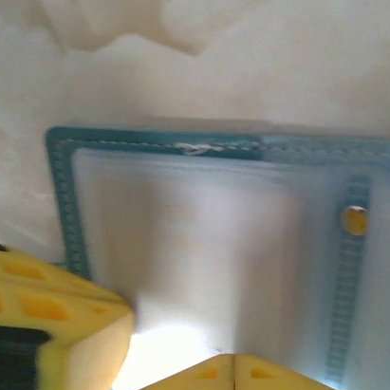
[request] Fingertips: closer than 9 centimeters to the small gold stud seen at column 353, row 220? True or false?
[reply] true
